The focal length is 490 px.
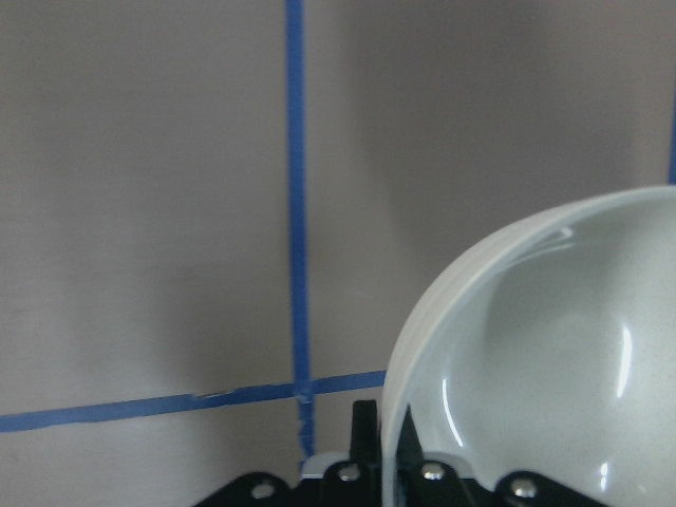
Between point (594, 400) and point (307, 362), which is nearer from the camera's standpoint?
point (594, 400)

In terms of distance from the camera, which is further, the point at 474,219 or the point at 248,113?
the point at 474,219

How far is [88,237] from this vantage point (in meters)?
0.270

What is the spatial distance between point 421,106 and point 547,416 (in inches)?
7.09

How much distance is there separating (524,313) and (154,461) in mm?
240

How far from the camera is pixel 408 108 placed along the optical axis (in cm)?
28.6

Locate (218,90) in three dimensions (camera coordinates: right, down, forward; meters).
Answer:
(-0.069, -0.087, 0.267)

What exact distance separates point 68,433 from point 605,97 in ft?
1.256

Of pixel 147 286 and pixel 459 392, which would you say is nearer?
pixel 459 392

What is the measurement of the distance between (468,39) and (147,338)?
0.254 metres

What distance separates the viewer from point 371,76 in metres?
0.279

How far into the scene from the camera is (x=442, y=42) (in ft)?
0.925

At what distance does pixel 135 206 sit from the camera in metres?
0.272

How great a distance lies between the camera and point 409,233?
0.301 meters

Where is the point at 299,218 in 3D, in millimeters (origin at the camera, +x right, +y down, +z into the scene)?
(-27, -20, 288)

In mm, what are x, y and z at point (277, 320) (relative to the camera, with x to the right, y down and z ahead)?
(-42, 41, 298)

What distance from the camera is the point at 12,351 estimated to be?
0.275 metres

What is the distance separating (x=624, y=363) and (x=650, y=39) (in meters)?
0.222

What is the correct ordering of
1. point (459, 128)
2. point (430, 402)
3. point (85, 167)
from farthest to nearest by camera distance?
point (459, 128), point (85, 167), point (430, 402)

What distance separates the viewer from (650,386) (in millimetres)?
187

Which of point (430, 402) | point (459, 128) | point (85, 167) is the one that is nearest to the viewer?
point (430, 402)

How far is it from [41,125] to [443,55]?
0.723ft

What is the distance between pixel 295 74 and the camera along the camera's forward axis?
0.272 metres
